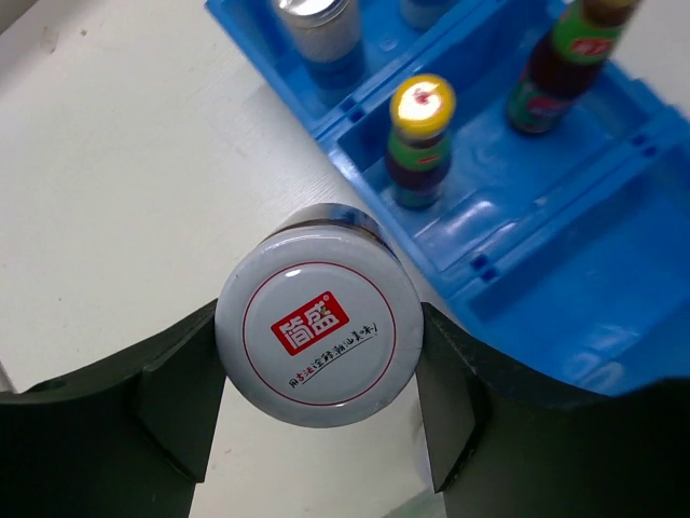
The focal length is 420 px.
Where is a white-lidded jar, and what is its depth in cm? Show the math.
Location: (319, 318)
Opposite edges: (228, 377), (404, 272)
Span in pixels = √((404 − 228)² + (377 − 272)²) = 205 px
True span ≈ 6.0 cm
Distance = focal length × true span ÷ span in pixels = 420 × 6.0 ÷ 205 = 12.3 cm
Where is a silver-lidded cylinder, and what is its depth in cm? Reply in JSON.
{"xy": [325, 27], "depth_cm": 29.8}
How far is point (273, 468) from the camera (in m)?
0.43
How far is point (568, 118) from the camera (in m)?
0.40
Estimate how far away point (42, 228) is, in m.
0.49
